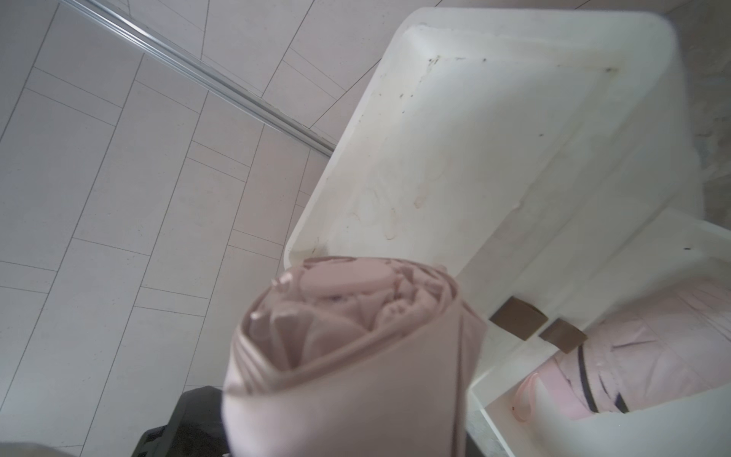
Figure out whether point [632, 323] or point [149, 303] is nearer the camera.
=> Point [632, 323]
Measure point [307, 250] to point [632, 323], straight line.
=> Around 32.6 cm
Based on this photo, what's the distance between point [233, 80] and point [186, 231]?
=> Around 32.6 cm
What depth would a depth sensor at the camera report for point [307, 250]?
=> Around 31.3 cm
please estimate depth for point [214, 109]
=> Around 57.8 cm
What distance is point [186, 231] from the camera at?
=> Around 55.6 cm
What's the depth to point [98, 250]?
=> Around 48.2 cm
